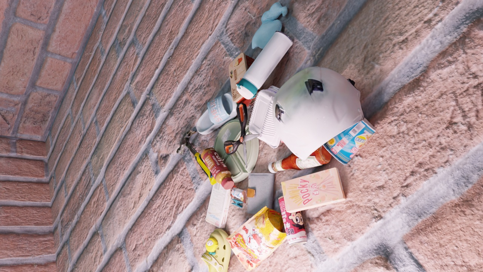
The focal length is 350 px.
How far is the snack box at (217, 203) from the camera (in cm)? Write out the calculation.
Edges: (221, 185), (213, 225)
Real size: about 14.4 cm
Size in pixels = sqrt((221 - 213)^2 + (225 - 185)^2) = 41 px
Distance = focal length * real size / size in pixels = 350 * 14.4 / 41 = 122.9 cm
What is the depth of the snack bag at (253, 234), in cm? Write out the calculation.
Edges: (236, 256), (281, 217)
Real size: about 17.9 cm
Size in pixels = sqrt((281 - 236)^2 + (256 - 217)^2) = 60 px
Distance = focal length * real size / size in pixels = 350 * 17.9 / 60 = 104.4 cm
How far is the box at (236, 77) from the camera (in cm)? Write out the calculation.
Edges: (241, 52), (239, 102)
Real size: about 17.1 cm
Size in pixels = sqrt((241 - 239)^2 + (102 - 52)^2) = 50 px
Distance = focal length * real size / size in pixels = 350 * 17.1 / 50 = 119.7 cm
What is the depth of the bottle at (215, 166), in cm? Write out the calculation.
Edges: (205, 149), (231, 188)
Real size: about 16.2 cm
Size in pixels = sqrt((231 - 205)^2 + (188 - 149)^2) = 47 px
Distance = focal length * real size / size in pixels = 350 * 16.2 / 47 = 120.6 cm
